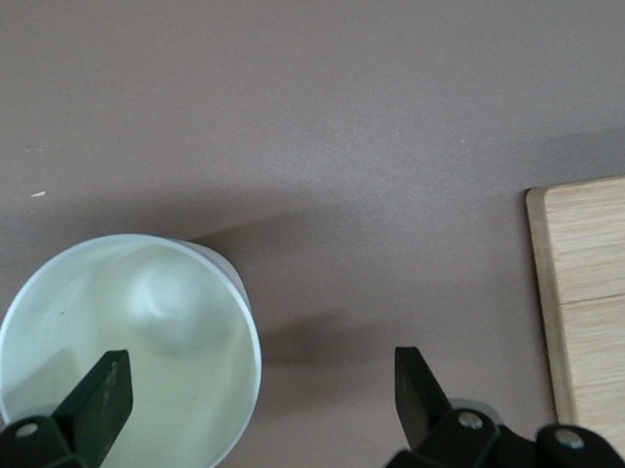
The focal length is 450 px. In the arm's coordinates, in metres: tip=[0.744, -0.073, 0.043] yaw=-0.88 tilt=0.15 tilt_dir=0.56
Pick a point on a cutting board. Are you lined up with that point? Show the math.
Cutting board: pixel (594, 229)
Spot straight below the gripper: (262, 356)
Gap right in the image ≈ 0.148 m
Gap up in the image ≈ 0.042 m
Image right, in the arm's axes = (cos(yaw), sin(yaw)) = (cos(-0.88), sin(-0.88)) = (0.637, -0.771)
Image up, in the arm's axes = (-sin(yaw), cos(yaw)) = (0.771, 0.637)
Move = gap right · image right + gap up · image up = 0.148 · (0.637, -0.771) + 0.042 · (0.771, 0.637) = (0.127, -0.087) m
Goal = tip + move = (0.744, -0.073) + (0.127, -0.087) = (0.871, -0.160) m
Length of the move = √(0.127² + (-0.087)²) = 0.154 m
Lined up (within 0.02 m)? 0.154 ≥ 0.02, so no
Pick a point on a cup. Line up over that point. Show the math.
Cup: pixel (164, 301)
Spot straight below the gripper: (262, 356)
Gap right in the image ≈ -0.046 m
Gap up in the image ≈ 0.012 m
Image right, in the arm's axes = (cos(yaw), sin(yaw)) = (cos(-0.88), sin(-0.88)) = (0.637, -0.771)
Image up, in the arm's axes = (-sin(yaw), cos(yaw)) = (0.771, 0.637)
Move = gap right · image right + gap up · image up = -0.046 · (0.637, -0.771) + 0.012 · (0.771, 0.637) = (-0.020, 0.043) m
Goal = tip + move = (0.744, -0.073) + (-0.020, 0.043) = (0.724, -0.030) m
Length of the move = √((-0.020)² + 0.043²) = 0.047 m
Lined up before moving (within 0.02 m)? 0.047 ≥ 0.02, so no
